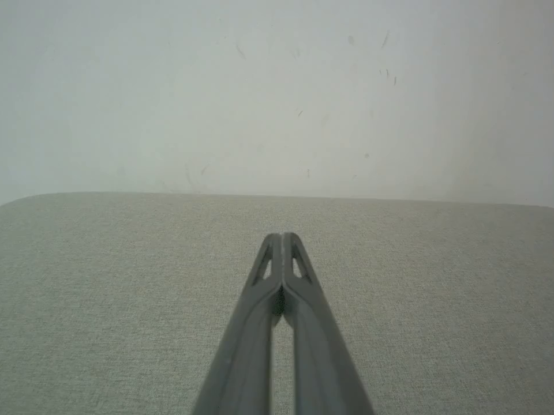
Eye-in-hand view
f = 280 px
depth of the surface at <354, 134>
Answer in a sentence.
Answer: Measured from the camera, the surface at <354, 134> is 0.587 m away.
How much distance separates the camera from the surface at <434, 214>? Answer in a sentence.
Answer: The camera is separated from the surface at <434, 214> by 0.432 m.
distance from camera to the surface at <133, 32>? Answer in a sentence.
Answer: The image puts the surface at <133, 32> at a depth of 0.496 m.
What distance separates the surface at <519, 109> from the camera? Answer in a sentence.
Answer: As far as I can tell, the surface at <519, 109> is 0.557 m from the camera.
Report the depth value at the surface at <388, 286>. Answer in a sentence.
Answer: The surface at <388, 286> sits 0.283 m from the camera.
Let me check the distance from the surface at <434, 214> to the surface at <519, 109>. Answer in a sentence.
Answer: The Euclidean distance from the surface at <434, 214> to the surface at <519, 109> measures 0.370 m.
